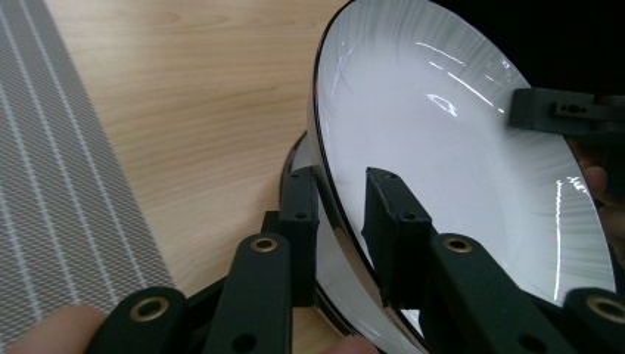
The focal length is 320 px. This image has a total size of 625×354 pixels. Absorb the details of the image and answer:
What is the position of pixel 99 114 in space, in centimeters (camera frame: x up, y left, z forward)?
(3.8, 12.8, 19.1)

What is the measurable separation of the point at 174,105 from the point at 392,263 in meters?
0.197

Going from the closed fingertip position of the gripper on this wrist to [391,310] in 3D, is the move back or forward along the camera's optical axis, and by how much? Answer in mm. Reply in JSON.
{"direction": "back", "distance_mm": 33}

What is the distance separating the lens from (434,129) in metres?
0.183

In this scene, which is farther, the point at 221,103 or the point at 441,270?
the point at 221,103

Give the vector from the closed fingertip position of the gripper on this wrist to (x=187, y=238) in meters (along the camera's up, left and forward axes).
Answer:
(-0.026, 0.078, 0.061)

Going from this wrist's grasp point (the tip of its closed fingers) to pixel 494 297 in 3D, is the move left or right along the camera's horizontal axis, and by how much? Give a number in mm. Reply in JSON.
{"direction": "right", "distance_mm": 22}

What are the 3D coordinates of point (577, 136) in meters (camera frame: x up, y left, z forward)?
(0.024, -0.154, 0.185)

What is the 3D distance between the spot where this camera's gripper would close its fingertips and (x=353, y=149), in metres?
0.033

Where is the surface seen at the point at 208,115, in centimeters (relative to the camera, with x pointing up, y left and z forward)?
(4.4, 7.5, 22.9)

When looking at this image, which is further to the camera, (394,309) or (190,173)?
(190,173)

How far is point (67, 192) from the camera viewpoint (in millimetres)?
159

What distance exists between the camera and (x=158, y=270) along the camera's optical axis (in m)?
0.158

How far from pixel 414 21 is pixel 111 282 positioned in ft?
0.696

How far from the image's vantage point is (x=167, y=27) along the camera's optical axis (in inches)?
10.26

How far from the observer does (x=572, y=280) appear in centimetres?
16.1

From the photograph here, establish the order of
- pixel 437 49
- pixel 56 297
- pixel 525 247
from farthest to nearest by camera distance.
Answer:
pixel 437 49 → pixel 525 247 → pixel 56 297

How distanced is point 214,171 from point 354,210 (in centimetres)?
12.2

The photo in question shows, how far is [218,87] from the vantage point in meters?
0.249

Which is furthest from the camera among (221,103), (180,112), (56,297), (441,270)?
(221,103)

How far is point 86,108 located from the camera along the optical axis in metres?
0.189

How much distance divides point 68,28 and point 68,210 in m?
0.139

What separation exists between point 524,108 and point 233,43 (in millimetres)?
235

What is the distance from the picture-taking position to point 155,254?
162 millimetres

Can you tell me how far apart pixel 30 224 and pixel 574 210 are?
10.92 inches

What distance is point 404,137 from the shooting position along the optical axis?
169mm
